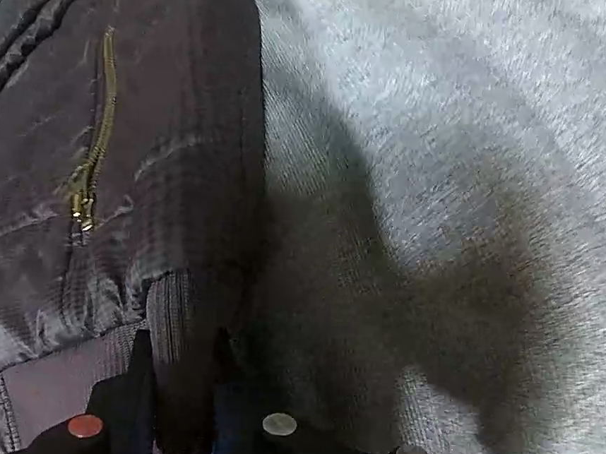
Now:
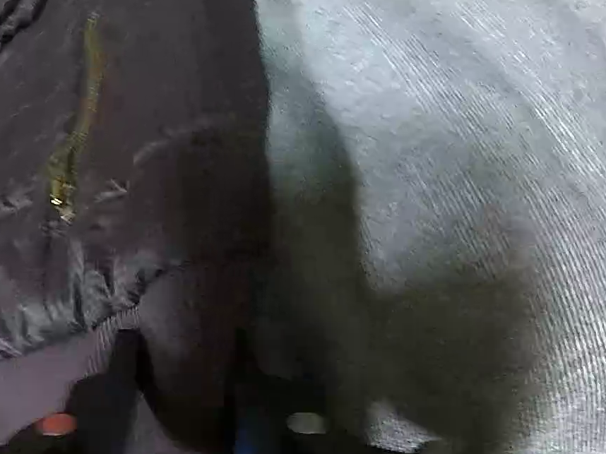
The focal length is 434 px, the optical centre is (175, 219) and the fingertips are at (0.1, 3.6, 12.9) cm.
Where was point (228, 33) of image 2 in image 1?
[238, 49]
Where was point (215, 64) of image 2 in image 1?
[224, 81]
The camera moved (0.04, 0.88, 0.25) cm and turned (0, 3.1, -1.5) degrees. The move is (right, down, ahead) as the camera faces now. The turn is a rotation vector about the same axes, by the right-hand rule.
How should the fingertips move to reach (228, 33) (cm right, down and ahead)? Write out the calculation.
Match in image 1: (238, 49)
Lens distortion: too large to triangulate
Depth ≈ 14.8 cm
Right of the camera ≈ 1.9 cm
Down from the camera ≈ -6.8 cm
From the fingertips = (right, down, depth) - fingertips = (1.9, -6.8, 14.8) - (0.1, 3.6, 12.9) = (1.8, -10.4, 1.9) cm
Between the fingers? no
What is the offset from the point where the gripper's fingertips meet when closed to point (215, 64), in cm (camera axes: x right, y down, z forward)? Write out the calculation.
Match in image 1: (224, 81)
Lens distortion: too large to triangulate
Depth ≈ 14.0 cm
Right of the camera ≈ 1.3 cm
Down from the camera ≈ -5.3 cm
From the fingertips = (right, down, depth) - fingertips = (1.3, -5.3, 14.0) - (0.1, 3.6, 12.9) = (1.2, -8.9, 1.1) cm
Between the fingers? no
